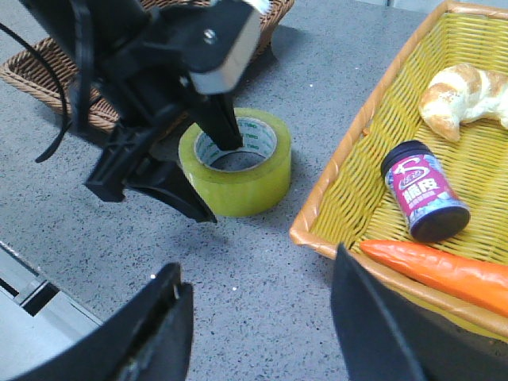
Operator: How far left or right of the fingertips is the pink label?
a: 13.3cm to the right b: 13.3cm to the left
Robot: a: 13.3cm to the right
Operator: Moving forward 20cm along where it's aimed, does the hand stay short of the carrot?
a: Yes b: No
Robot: b: No
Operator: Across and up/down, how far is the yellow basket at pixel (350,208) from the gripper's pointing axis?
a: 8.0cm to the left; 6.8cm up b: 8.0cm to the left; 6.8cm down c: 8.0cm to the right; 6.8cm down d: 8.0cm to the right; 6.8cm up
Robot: c: 8.0cm to the right; 6.8cm down
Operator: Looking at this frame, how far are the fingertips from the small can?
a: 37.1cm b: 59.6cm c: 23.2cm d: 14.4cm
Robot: c: 23.2cm
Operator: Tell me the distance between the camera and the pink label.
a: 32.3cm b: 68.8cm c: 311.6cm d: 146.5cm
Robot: a: 32.3cm
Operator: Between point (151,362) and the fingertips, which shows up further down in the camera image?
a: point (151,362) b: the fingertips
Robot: a: point (151,362)
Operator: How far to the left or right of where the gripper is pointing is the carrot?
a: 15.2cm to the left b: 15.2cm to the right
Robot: b: 15.2cm to the right
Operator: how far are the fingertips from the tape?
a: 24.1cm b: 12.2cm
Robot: a: 24.1cm
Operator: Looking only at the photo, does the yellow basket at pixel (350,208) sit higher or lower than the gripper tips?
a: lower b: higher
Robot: b: higher
